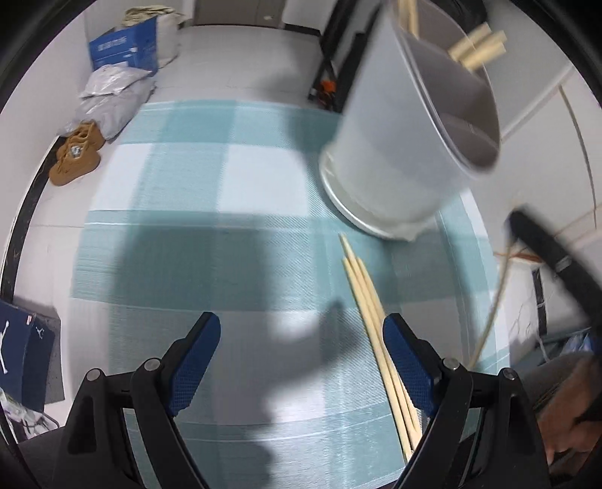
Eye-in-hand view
1. camera distance: the point at (407, 433) less than the point at (469, 137)?
no
2. Give the depth of the point at (295, 308) relative to the camera. [centimeters]
15.0 cm
3. Tell me how much more distant the point at (260, 202) is than the point at (441, 191). [centimeters]
5.7 cm
4. Let me know the depth of the point at (167, 160). [centimeters]
16.3 cm
5. How far is the point at (242, 108) from where the picture was taken, in centimeters?
20.6 cm
6. What's the spatial distance between the point at (407, 433) and the point at (260, 202), in centimeters?
22.1 cm
